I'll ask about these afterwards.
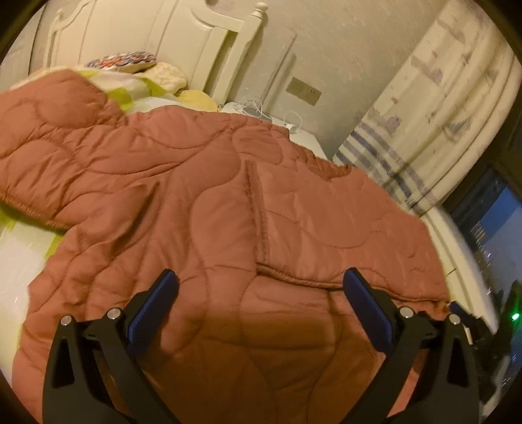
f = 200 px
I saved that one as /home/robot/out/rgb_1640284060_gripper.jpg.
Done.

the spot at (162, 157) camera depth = 16 cm.
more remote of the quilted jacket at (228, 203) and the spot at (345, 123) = The spot at (345, 123).
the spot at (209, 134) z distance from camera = 22 cm.
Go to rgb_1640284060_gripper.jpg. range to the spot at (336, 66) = 77 cm.
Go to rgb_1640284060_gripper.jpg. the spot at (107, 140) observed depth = 13 cm.
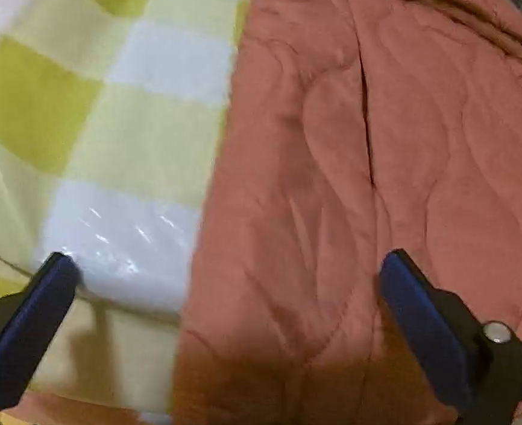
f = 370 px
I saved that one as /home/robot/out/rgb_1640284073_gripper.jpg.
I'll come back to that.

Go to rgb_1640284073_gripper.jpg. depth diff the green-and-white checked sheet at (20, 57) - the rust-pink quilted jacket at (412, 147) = -5 cm.
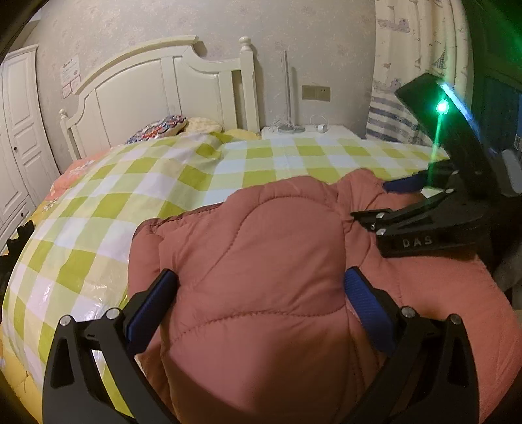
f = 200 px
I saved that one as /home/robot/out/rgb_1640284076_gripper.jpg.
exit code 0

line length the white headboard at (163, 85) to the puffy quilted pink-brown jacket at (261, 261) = 125 cm.
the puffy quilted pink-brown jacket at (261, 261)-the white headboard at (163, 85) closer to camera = The puffy quilted pink-brown jacket.
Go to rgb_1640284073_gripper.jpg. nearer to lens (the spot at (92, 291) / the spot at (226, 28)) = The spot at (92, 291).
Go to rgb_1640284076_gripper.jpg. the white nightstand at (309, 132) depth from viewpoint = 100 cm.
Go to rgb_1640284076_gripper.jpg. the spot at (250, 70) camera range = 87 cm.
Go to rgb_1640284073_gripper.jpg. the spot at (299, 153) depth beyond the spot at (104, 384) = 4 cm.
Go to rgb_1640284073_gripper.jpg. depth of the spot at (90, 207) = 13 cm.
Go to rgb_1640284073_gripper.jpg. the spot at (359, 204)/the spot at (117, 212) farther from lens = The spot at (359, 204).
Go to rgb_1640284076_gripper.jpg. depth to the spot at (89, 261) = 18 cm.
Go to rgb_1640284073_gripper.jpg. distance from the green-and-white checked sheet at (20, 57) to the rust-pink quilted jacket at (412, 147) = 20 cm.
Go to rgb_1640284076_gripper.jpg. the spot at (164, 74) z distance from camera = 85 cm.
